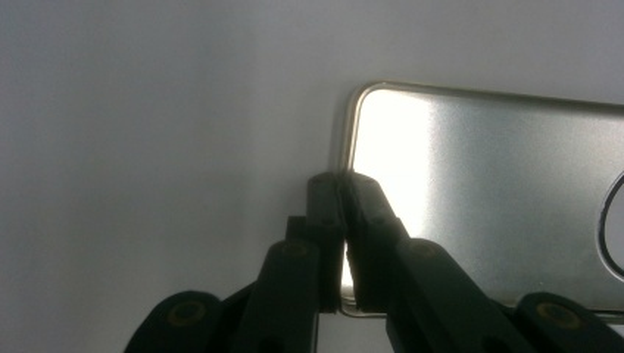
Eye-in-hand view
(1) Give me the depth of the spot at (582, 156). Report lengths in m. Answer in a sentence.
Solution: The range from the camera to the spot at (582, 156) is 0.120 meters.
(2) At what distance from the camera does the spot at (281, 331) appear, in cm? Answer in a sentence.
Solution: Along the camera's viewing axis, the spot at (281, 331) is 4.5 centimeters out.
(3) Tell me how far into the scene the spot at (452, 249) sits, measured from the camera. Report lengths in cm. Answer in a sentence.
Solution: In this image, the depth of the spot at (452, 249) is roughly 12.2 centimeters.
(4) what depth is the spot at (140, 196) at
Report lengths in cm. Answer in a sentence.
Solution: The spot at (140, 196) lies at roughly 10.6 centimeters from the camera.
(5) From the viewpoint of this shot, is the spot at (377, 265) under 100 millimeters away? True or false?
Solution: True
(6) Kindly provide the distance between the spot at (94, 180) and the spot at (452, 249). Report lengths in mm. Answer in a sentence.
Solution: A straight line from the spot at (94, 180) to the spot at (452, 249) would be 128 millimeters long.
